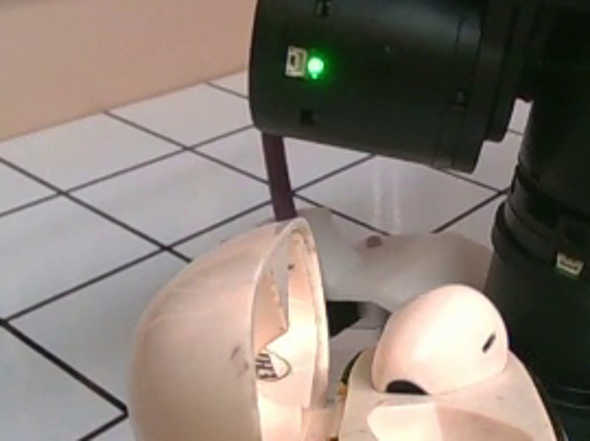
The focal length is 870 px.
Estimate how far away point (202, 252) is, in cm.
48.9
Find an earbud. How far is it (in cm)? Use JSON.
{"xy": [444, 343], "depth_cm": 9.4}
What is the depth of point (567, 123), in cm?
21.4
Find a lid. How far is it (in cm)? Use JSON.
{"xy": [226, 398], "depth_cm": 6.7}
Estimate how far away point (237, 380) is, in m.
0.07
